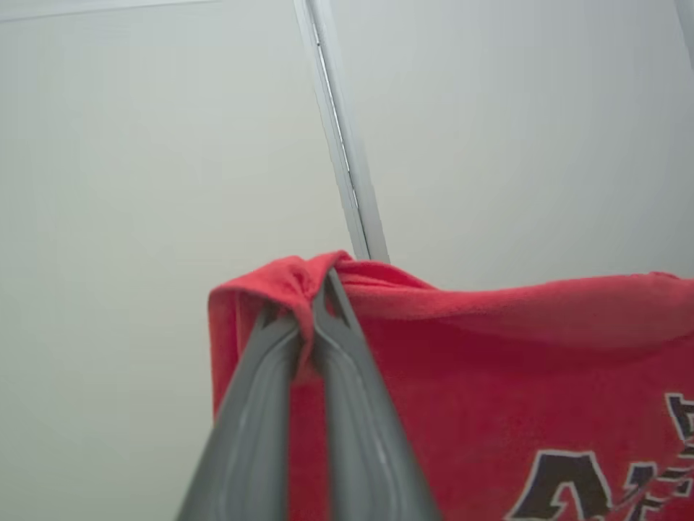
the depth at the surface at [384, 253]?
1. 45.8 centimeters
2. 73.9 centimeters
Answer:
2. 73.9 centimeters
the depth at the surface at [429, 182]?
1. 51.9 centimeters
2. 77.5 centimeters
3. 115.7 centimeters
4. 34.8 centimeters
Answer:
2. 77.5 centimeters
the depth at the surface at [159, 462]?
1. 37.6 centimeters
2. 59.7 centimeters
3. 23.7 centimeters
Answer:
2. 59.7 centimeters
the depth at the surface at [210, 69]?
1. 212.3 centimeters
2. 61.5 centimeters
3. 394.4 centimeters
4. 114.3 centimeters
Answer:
2. 61.5 centimeters
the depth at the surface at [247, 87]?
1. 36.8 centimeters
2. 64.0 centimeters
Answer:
2. 64.0 centimeters
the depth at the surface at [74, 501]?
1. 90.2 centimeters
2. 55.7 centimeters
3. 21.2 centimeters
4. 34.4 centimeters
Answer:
2. 55.7 centimeters
